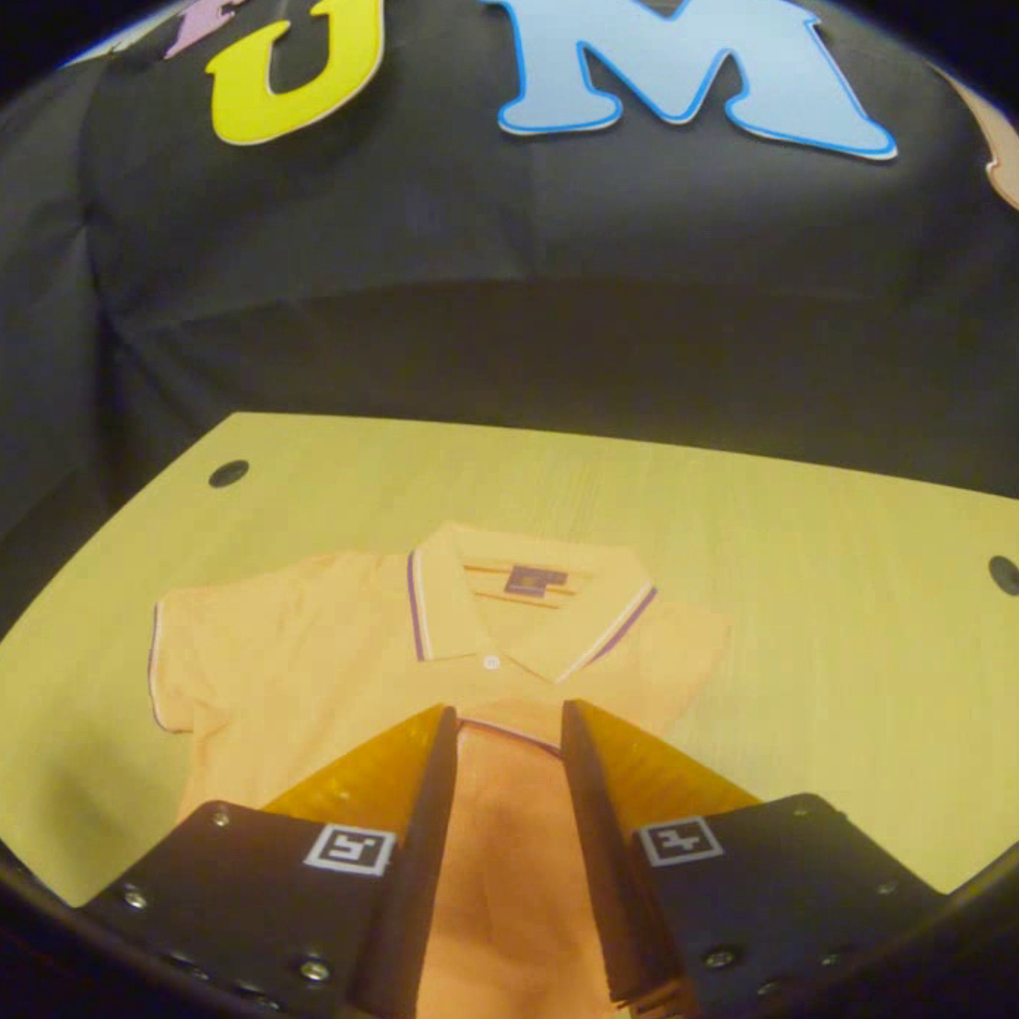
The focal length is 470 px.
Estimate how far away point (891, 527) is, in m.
0.325
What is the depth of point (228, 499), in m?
0.452
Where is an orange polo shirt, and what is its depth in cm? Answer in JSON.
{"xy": [489, 623], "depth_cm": 30.3}
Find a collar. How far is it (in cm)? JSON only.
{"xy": [588, 626], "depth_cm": 29.1}
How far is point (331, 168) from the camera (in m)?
0.369
